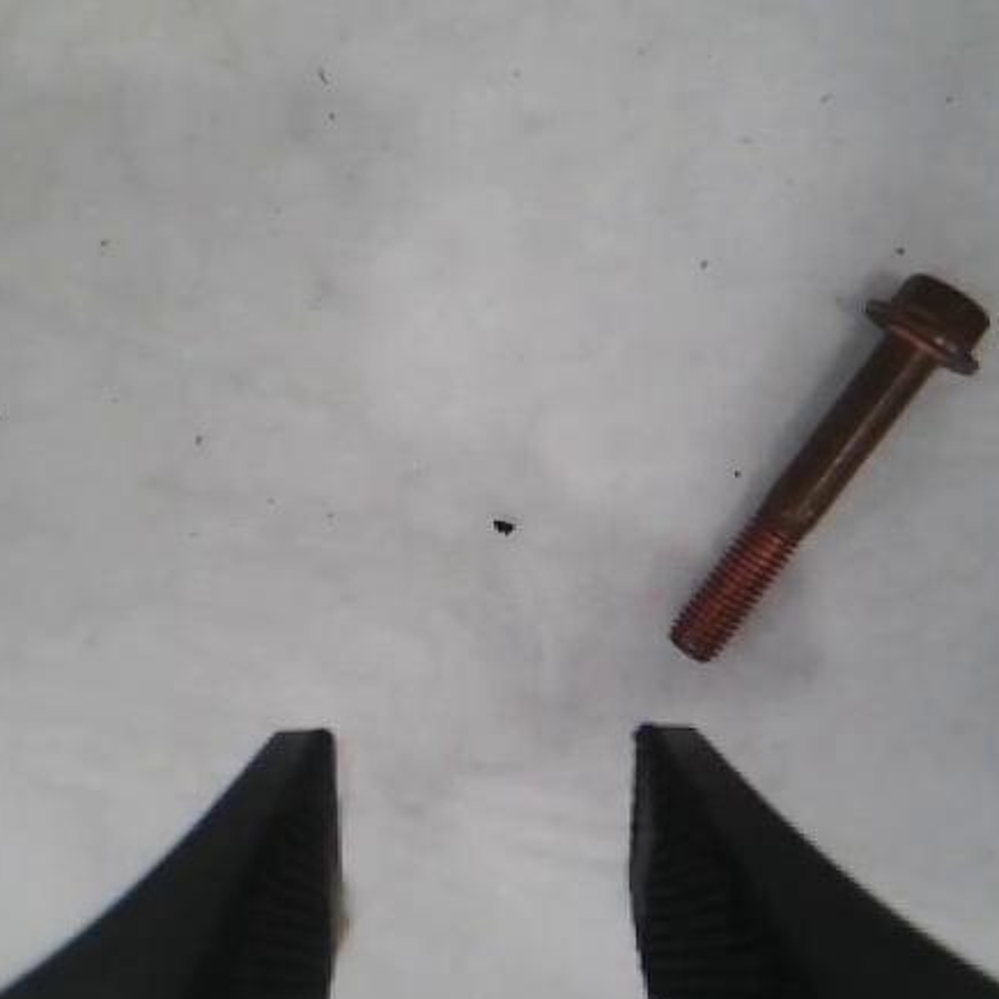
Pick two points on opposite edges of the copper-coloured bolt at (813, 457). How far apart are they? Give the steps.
Real size ≈ 6.3 cm
Opposite edges: (705, 576), (961, 294)
Size in the image = √((961 − 705)² + (576 − 294)²) = 381 px
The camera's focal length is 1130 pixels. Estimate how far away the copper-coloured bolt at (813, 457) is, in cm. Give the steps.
Depth = focal length × real size / size in the image = 1130 × 6.3 / 381 = 18.7 cm
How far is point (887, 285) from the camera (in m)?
0.199
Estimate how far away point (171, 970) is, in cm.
7.4
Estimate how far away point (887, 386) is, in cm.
18.7
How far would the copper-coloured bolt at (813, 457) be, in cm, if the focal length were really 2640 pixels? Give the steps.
Depth = focal length × real size / size in the image = 2640 × 6.3 / 381 = 43.7 cm
